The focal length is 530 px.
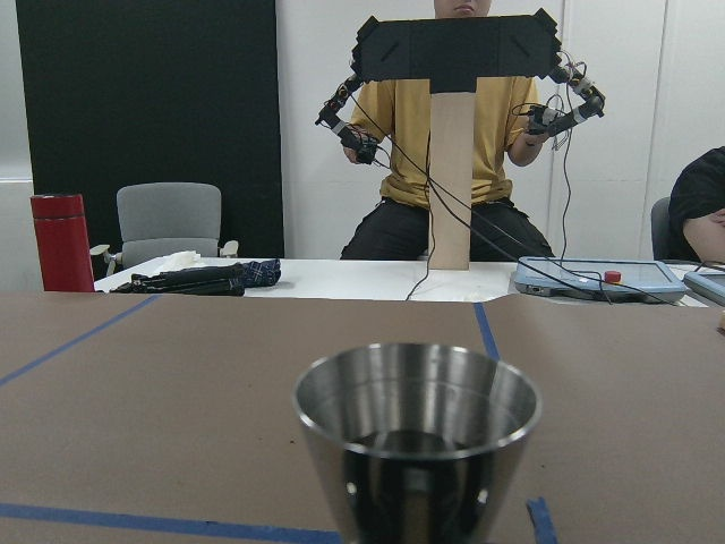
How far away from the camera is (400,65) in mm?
1142

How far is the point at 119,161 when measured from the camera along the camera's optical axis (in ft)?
7.808

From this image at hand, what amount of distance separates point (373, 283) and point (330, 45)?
1631 mm

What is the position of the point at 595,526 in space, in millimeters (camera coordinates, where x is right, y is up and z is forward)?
(115, -125, 261)

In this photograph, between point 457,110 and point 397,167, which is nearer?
point 457,110

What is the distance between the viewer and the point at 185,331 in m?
0.545

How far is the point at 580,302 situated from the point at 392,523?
2.838ft

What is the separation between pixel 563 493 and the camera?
0.939 feet

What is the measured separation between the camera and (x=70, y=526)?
266mm

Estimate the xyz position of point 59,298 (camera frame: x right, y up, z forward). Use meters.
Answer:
(-0.386, -0.030, 0.669)

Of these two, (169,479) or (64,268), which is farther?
(64,268)

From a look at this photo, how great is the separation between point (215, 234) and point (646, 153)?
195.4 cm

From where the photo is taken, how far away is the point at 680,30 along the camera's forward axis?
2.217 metres

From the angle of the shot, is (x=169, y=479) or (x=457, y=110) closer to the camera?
(x=169, y=479)

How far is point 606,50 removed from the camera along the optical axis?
225.8 cm

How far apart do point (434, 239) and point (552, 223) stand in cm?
143.3

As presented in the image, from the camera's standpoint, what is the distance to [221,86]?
7.528ft

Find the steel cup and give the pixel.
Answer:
(417, 444)
